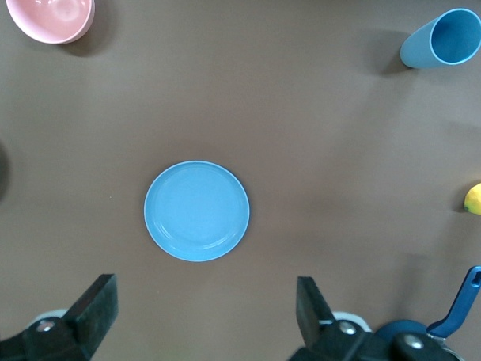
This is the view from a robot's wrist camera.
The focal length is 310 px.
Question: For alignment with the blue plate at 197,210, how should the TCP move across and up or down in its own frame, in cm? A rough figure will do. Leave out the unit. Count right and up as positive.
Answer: (-5, -7)

